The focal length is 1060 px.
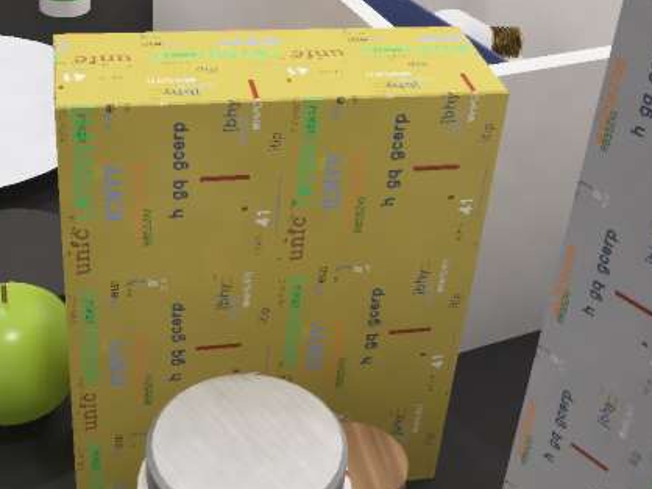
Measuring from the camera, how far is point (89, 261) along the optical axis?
0.395m

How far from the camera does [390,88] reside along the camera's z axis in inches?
15.15

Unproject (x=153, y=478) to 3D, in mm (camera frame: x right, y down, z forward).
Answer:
(-53, 72, 334)

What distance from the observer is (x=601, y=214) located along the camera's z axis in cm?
28.7

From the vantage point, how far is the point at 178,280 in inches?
16.10

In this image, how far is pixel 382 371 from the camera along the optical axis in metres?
0.462

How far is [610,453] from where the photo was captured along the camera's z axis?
0.317 metres

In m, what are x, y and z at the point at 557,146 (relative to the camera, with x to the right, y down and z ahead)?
(0.115, -0.049, 0.527)

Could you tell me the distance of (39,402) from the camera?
491mm

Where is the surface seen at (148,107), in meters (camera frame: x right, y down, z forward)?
(-0.061, -0.047, 0.362)

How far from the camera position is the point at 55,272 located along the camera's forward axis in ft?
1.984

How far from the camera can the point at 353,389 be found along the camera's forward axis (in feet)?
1.525
